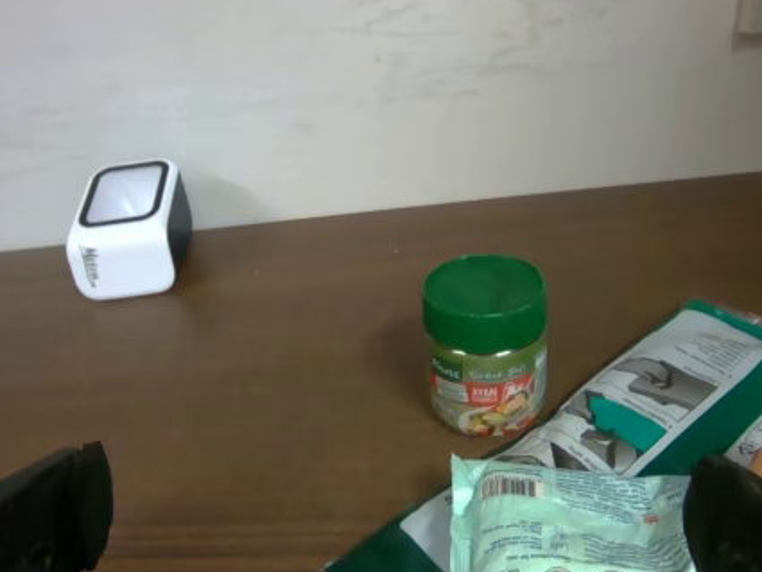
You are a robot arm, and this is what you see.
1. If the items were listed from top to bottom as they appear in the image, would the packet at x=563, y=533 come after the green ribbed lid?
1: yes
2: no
1
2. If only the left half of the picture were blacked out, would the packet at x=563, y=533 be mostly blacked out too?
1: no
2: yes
1
